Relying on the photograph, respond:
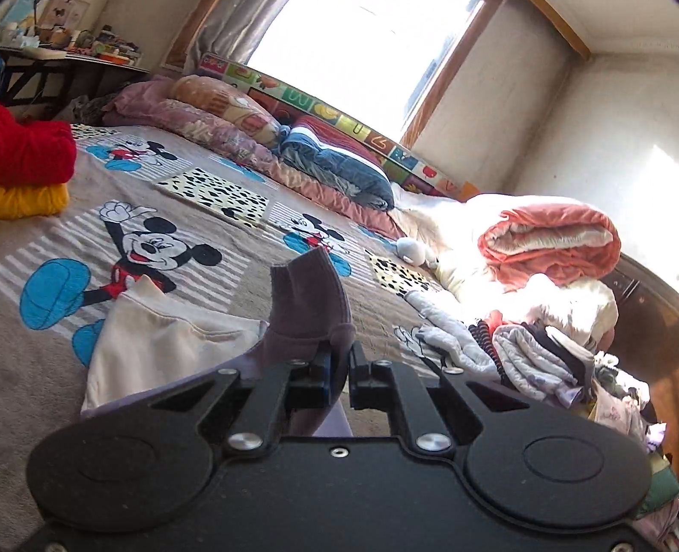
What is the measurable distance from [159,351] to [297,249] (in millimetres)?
490

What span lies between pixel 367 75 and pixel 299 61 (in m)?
0.393

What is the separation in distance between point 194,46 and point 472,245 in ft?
5.650

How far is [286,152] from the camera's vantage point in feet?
4.045

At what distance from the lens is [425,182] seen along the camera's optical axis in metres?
1.799

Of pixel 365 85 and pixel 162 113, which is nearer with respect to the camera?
pixel 162 113

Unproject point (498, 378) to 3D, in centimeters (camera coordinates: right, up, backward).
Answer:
(34.4, -22.3, -60.6)

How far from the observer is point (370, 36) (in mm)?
1448

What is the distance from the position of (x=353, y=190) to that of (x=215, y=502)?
1.376m

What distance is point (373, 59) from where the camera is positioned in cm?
152.2

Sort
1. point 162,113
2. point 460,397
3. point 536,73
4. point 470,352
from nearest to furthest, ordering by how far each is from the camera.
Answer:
1. point 460,397
2. point 470,352
3. point 162,113
4. point 536,73

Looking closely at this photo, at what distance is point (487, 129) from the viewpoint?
1.711 meters

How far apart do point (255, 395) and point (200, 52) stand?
74.19 inches

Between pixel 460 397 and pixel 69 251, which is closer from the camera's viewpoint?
pixel 460 397

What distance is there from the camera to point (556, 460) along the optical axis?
0.146 ft

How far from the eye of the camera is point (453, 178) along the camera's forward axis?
1.843 metres

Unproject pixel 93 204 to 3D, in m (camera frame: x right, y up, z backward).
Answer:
(-0.429, 0.124, -0.423)

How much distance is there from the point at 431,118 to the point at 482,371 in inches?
61.86

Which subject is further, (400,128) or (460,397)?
(400,128)

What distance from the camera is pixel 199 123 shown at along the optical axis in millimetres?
1126

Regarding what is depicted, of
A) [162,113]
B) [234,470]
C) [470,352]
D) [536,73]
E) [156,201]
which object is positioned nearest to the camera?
[234,470]

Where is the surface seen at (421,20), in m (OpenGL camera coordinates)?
(0.491, 1.536, -1.418)

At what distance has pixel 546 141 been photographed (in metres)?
1.627
